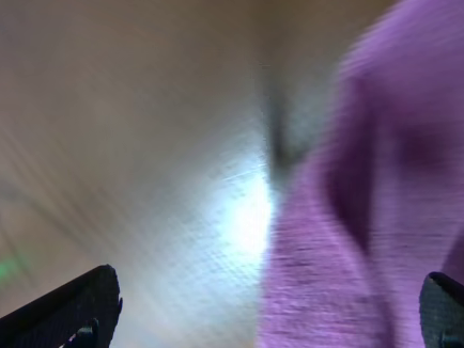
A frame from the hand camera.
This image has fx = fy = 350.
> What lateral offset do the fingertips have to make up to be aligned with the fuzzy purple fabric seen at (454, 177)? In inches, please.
right 2
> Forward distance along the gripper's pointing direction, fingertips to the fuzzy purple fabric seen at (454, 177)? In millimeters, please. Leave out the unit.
16
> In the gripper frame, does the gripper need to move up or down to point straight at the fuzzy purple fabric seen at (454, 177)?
up
